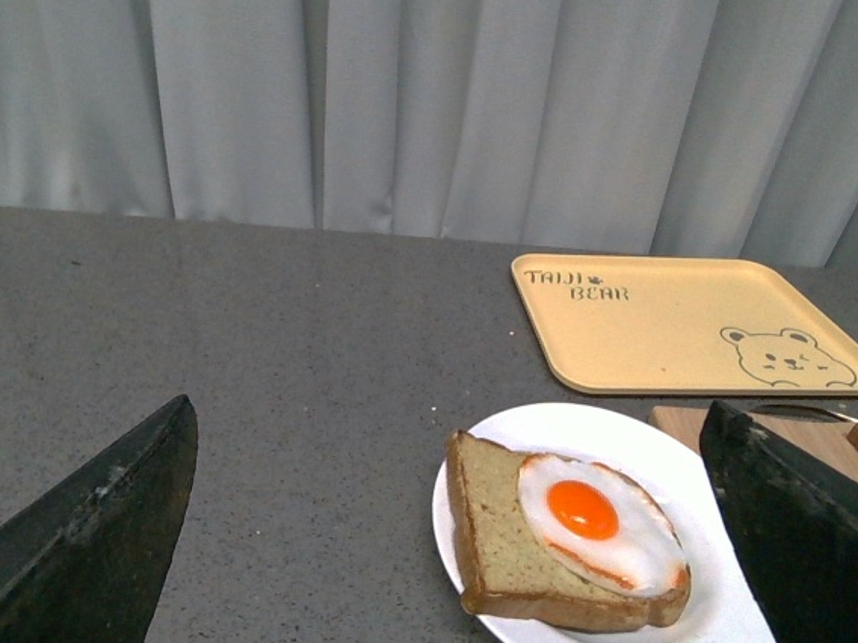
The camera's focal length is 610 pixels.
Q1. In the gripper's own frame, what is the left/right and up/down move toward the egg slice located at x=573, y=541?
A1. right: 0.096 m, then down: 0.223 m

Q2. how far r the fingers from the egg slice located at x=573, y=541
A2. 0.287 m

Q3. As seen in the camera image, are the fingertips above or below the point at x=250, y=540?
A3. above

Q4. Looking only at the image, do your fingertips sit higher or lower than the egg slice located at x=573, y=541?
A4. higher

